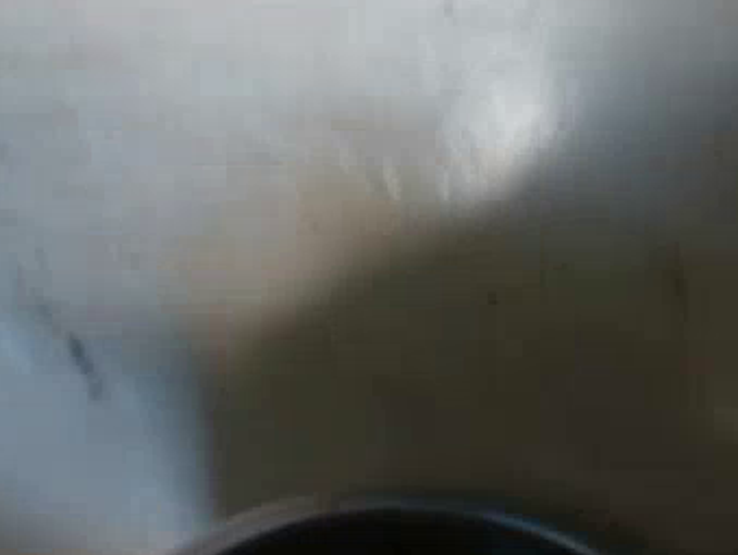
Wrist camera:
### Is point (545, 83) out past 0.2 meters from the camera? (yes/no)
no

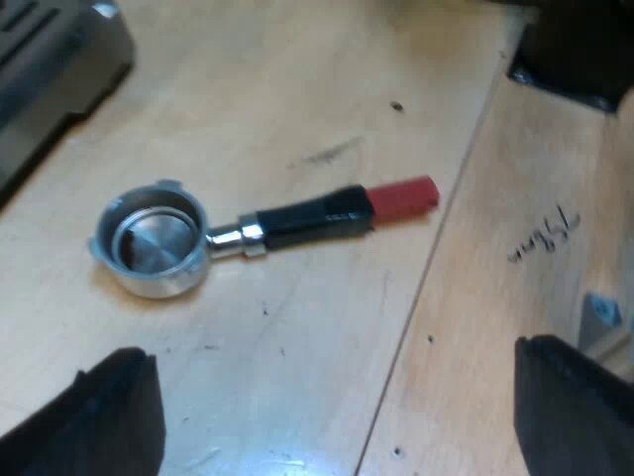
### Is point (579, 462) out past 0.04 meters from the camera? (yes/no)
yes

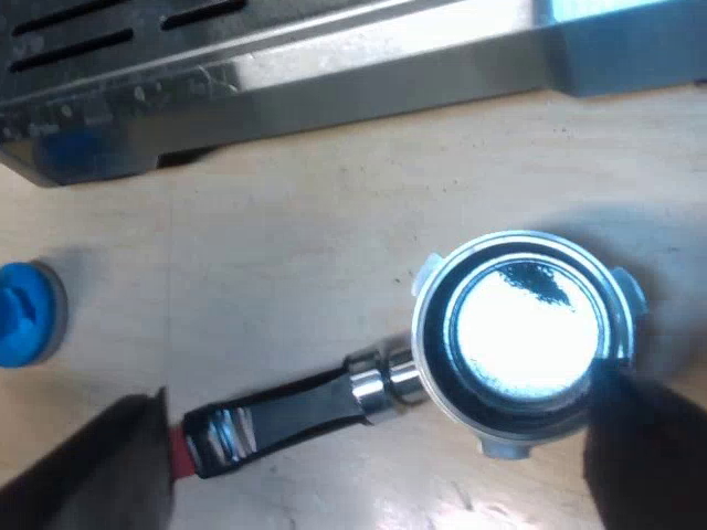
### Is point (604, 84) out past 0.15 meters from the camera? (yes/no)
yes

